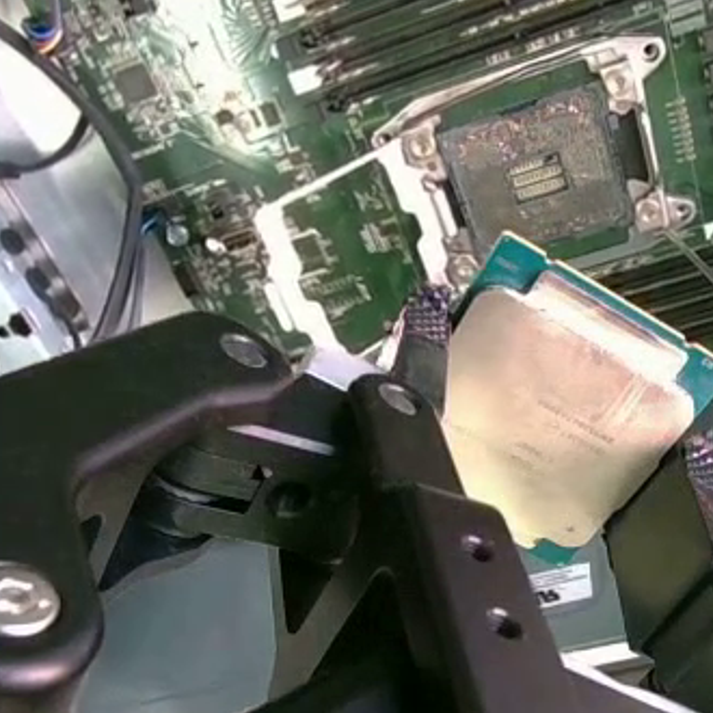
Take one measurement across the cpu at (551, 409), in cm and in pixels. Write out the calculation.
True size ≈ 4.2 cm
Opposite edges: (447, 347), (653, 470)
Size in pixels = √((653 − 447)² + (470 − 347)²) = 240 px
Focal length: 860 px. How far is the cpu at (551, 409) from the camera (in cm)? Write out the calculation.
Distance from the camera = focal length × true size ÷ size in pixels = 860 × 4.2 ÷ 240 = 15.1 cm
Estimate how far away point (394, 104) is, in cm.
29.1
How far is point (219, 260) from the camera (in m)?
0.326
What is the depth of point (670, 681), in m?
0.122
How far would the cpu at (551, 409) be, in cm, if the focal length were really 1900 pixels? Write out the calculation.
Distance from the camera = focal length × true size ÷ size in pixels = 1900 × 4.2 ÷ 240 = 33.2 cm
